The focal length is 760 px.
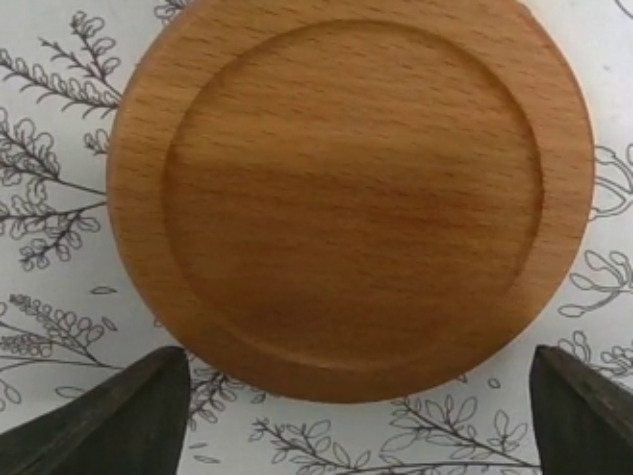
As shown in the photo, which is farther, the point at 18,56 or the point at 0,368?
the point at 0,368

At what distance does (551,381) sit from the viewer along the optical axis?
0.439 feet

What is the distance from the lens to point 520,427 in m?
0.17

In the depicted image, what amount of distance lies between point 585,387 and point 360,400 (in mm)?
57

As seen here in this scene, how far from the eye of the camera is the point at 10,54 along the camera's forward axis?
0.439 feet

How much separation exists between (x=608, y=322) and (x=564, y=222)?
0.03 meters

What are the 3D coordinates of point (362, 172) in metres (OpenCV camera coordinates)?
(0.009, -0.012, 0.139)

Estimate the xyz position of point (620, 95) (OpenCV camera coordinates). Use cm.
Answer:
(5.7, -2.7, 13.9)

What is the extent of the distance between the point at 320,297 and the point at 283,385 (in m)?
0.02

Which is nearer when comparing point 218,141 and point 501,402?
point 218,141

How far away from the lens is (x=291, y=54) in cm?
13.0

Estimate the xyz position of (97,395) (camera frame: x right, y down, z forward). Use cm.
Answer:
(-3.4, 2.4, 11.7)

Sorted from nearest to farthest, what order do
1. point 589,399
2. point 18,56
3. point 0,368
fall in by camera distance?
point 589,399
point 18,56
point 0,368

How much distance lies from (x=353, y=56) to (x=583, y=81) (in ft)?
0.14

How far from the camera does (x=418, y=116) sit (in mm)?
135

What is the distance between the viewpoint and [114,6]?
13.1 centimetres

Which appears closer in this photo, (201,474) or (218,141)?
(218,141)

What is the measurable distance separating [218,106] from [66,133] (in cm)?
2.9

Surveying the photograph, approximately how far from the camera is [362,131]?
136 millimetres

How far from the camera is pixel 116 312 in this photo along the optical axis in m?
0.16

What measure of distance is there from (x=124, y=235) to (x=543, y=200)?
0.08 meters

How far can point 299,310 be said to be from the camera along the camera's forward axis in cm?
15.1

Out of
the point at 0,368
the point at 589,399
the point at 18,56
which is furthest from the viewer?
the point at 0,368
